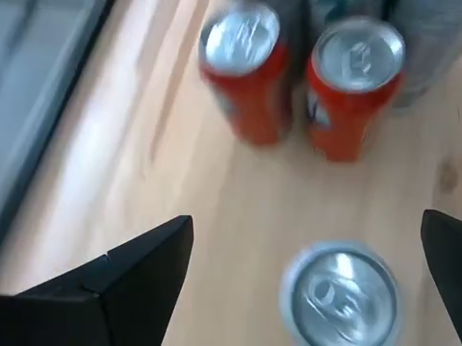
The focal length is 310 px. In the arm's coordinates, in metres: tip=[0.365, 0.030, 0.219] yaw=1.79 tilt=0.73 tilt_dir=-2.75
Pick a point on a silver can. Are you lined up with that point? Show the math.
Silver can: pixel (340, 301)
Going straight down, the gripper lands at: (307, 251)
Gap right in the image ≈ 0.015 m
Gap up in the image ≈ -0.024 m
Image right, in the arm's axes = (cos(yaw), sin(yaw)) = (cos(1.79), sin(1.79)) = (-0.217, 0.976)
Image up, in the arm's axes = (-sin(yaw), cos(yaw)) = (-0.976, -0.217)
Move = gap right × image right + gap up × image up = 0.015 × (-0.217, 0.976) + (-0.024) × (-0.976, -0.217) = (0.020, 0.020) m
New position = tip + move = (0.365, 0.030) + (0.020, 0.020) = (0.385, 0.050) m
Distance to move = √(0.020² + 0.020²) = 0.028 m
Lined up (within 0.02 m)? 0.028 ≥ 0.02, so no
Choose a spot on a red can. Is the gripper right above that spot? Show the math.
Red can: pixel (243, 48)
Going straight down, the gripper lands at: (307, 251)
Gap right in the image ≈ -0.036 m
Gap up in the image ≈ 0.133 m
Image right, in the arm's axes = (cos(yaw), sin(yaw)) = (cos(1.79), sin(1.79)) = (-0.217, 0.976)
Image up, in the arm's axes = (-sin(yaw), cos(yaw)) = (-0.976, -0.217)
Move = gap right × image right + gap up × image up = -0.036 × (-0.217, 0.976) + 0.133 × (-0.976, -0.217) = (-0.122, -0.064) m
New position = tip + move = (0.365, 0.030) + (-0.122, -0.064) = (0.243, -0.034) m
Distance to move = √((-0.122)² + (-0.064)²) = 0.138 m
Lined up (within 0.02 m)? 0.138 ≥ 0.02, so no
